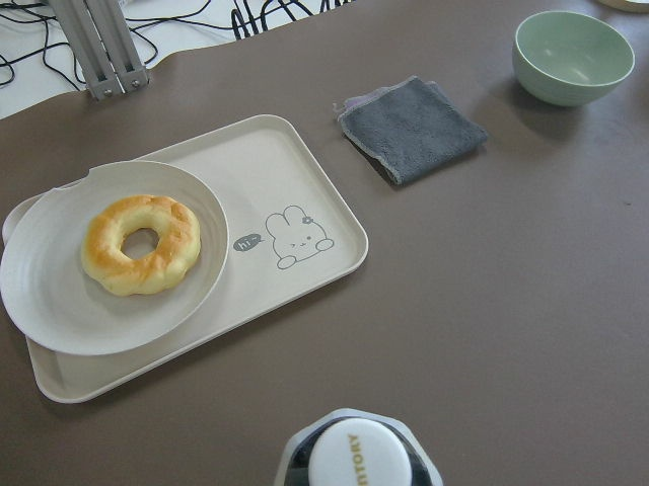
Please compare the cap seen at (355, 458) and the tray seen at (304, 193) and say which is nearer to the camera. the cap
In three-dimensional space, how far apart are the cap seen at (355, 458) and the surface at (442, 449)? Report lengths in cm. ~25.7 cm
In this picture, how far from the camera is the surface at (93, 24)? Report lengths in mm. ~481 mm
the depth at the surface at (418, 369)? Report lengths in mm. ~398 mm
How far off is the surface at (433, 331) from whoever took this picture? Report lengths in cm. ~41.5 cm
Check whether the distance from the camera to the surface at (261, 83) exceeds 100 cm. no
